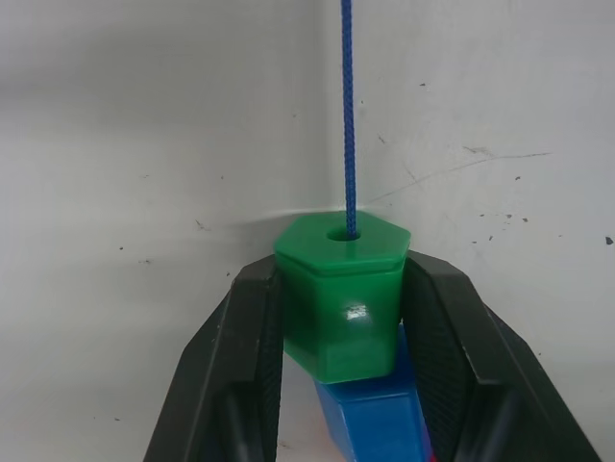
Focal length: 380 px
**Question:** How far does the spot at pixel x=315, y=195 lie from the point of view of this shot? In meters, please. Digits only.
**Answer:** 0.098

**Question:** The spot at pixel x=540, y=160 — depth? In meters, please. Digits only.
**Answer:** 0.099

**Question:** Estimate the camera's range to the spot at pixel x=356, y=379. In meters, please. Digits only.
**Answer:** 0.091

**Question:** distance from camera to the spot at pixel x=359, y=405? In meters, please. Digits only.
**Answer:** 0.088

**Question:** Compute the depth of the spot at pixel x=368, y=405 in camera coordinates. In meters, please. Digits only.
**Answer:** 0.088

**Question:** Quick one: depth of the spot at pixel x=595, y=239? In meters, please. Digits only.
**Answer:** 0.107

